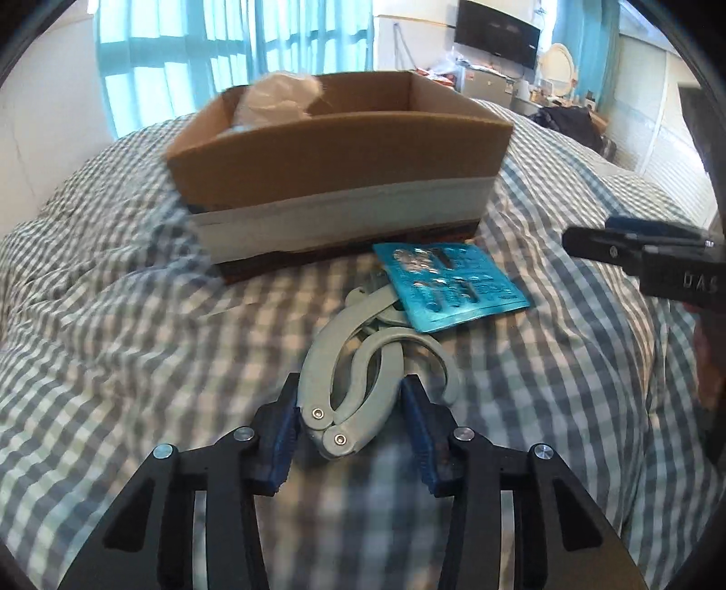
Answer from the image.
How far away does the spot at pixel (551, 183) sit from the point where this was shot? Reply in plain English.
About 26.4 cm from the camera.
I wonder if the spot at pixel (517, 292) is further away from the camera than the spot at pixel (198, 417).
yes
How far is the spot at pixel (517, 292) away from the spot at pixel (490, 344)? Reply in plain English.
I'd say 4.9 cm.
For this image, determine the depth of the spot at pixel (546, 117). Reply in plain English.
Approximately 84.6 cm.
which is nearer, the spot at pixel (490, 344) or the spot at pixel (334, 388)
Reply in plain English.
The spot at pixel (334, 388) is closer to the camera.
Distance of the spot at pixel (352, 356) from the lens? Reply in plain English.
About 12.8 cm from the camera.
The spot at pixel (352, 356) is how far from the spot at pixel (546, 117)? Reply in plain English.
Roughly 152.0 cm in a straight line.
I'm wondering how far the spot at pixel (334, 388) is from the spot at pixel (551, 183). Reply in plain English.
About 36.3 cm apart.
